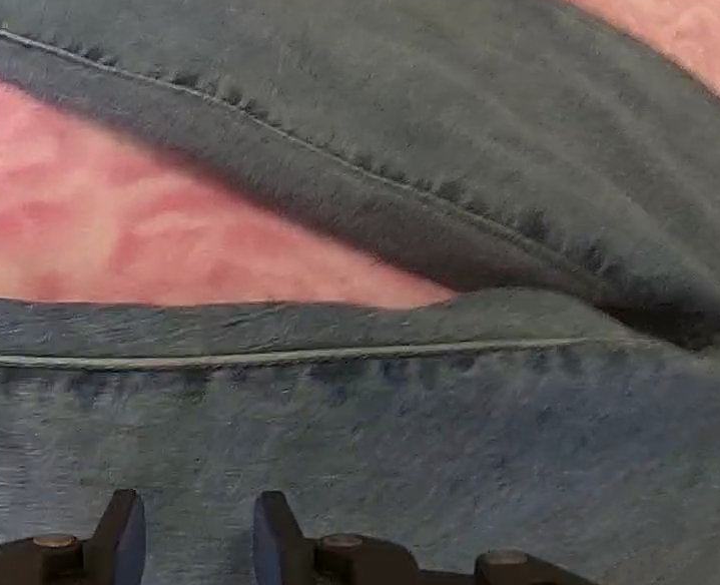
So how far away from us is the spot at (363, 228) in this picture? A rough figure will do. 23cm
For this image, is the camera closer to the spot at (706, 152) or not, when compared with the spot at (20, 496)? No
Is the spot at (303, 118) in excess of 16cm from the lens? Yes
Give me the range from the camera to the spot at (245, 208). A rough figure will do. 22cm
